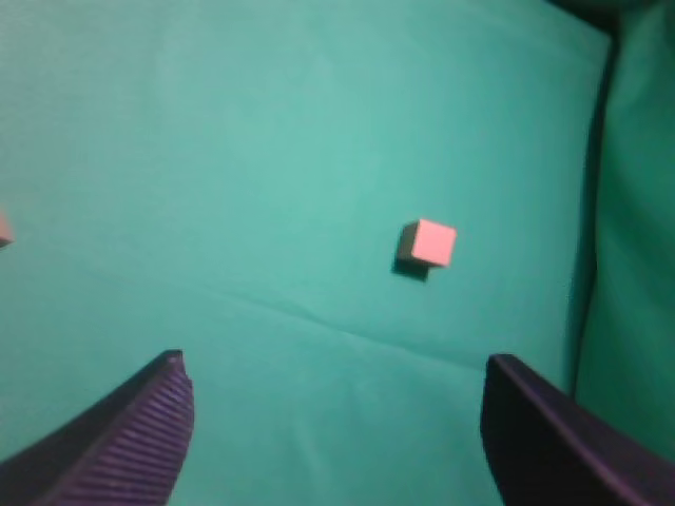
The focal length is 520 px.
Operator: how far away is pixel column 612, row 30 from the camera in this shot
No need to be exact.
Robot: About 0.52 meters.
Operator: closer to camera: pixel column 559, row 66 or pixel column 387, row 365?
Robot: Pixel column 387, row 365.
Operator: What's the difference between how far pixel column 387, row 316 is and how far pixel column 54, row 427 is from the camera? No need to be exact.
Robot: About 0.07 meters.
Operator: what's the real distance pixel column 612, row 30 to pixel column 387, row 365
No need to be exact.
Robot: About 0.40 meters.
Operator: How far is pixel column 379, row 191 from me, looking through this camera? No need to be exact.
Robot: About 0.41 meters.
Operator: So how far away from us is pixel column 361, row 45 in this picture? No need to be exact.
Robot: About 0.43 meters.
